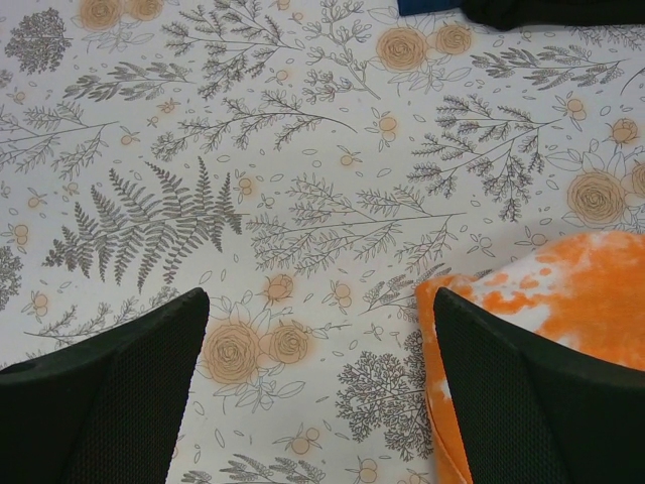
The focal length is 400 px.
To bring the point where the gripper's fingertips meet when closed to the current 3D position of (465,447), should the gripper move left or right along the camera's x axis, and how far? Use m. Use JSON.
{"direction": "right", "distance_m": 0.043}

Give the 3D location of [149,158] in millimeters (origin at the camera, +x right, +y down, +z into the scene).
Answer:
(-136, -69, 310)

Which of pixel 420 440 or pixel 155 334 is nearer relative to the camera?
pixel 155 334

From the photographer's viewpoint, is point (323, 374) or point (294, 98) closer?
point (323, 374)

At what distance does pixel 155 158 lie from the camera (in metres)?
0.309

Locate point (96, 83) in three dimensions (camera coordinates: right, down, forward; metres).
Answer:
(-0.189, -0.136, 0.326)

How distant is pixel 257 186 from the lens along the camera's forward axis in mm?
298

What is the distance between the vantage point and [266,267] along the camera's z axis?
286mm

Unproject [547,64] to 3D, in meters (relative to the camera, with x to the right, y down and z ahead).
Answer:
(0.171, -0.139, 0.298)

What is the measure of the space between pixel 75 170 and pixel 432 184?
0.279 meters

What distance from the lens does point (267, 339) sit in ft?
0.908

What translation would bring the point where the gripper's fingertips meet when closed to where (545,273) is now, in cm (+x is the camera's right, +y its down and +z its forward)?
(11.8, -0.5, 5.6)

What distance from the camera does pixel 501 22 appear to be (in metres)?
0.299

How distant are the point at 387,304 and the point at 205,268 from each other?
0.134 meters

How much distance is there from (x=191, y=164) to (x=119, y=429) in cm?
25.0

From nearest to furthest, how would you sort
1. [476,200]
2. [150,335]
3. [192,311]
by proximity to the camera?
[150,335] → [192,311] → [476,200]

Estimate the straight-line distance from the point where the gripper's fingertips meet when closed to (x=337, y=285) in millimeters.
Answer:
131

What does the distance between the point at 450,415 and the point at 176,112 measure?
0.293 m

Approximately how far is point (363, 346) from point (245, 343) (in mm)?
82

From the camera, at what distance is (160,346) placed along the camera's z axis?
10.6 centimetres

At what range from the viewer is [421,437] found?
0.844 feet

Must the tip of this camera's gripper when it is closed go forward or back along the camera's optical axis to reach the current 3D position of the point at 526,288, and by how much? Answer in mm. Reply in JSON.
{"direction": "forward", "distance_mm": 58}

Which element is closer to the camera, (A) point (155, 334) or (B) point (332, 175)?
(A) point (155, 334)

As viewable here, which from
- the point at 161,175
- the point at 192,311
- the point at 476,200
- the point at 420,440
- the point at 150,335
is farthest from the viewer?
the point at 161,175

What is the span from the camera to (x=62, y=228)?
0.304 metres

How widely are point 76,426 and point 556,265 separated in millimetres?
216

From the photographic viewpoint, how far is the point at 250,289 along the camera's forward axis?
0.932ft
